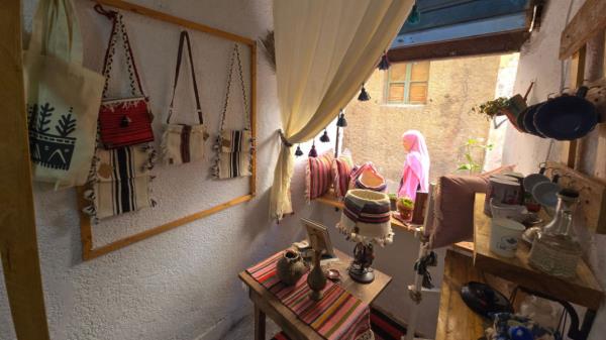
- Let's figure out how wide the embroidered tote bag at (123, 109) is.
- 0.21 meters.
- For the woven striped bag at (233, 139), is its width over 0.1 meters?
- Yes.
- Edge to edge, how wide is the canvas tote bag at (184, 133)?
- 0.22 meters.
